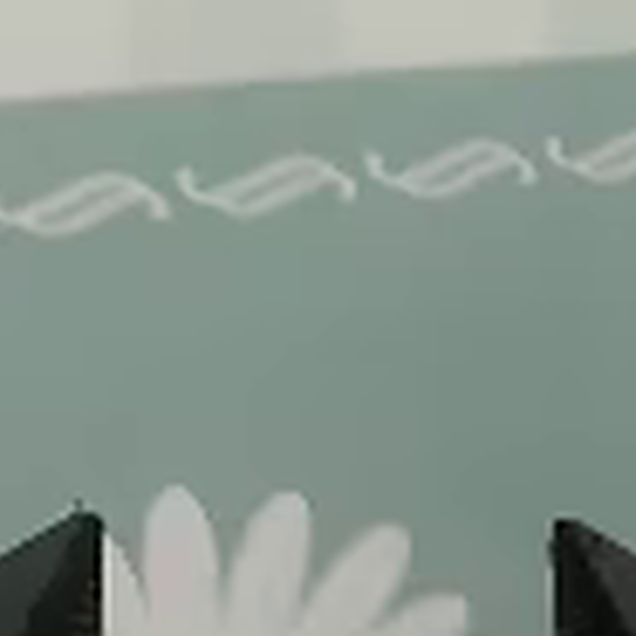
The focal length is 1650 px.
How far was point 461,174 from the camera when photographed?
0.993 ft

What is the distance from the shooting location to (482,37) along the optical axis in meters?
0.299

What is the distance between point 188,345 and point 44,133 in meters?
0.045

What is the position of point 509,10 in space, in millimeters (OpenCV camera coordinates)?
(35, -56, 299)

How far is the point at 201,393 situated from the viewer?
0.298m

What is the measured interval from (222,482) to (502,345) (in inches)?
2.31

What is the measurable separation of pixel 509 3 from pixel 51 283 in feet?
0.318

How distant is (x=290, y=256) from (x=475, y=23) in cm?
5.4

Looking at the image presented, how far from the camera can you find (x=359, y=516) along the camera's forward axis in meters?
0.310

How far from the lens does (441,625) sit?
1.042 ft

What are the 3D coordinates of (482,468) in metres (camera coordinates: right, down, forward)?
(0.031, 0.029, 0.314)

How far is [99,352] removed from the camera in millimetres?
292

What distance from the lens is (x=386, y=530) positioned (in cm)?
31.1

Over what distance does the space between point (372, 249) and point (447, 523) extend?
0.056 meters

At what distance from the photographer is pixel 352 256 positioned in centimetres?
30.0

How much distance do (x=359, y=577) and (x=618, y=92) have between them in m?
0.104

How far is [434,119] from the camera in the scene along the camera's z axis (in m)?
0.300

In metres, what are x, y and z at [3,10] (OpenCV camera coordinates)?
(-0.053, -0.052, 0.278)
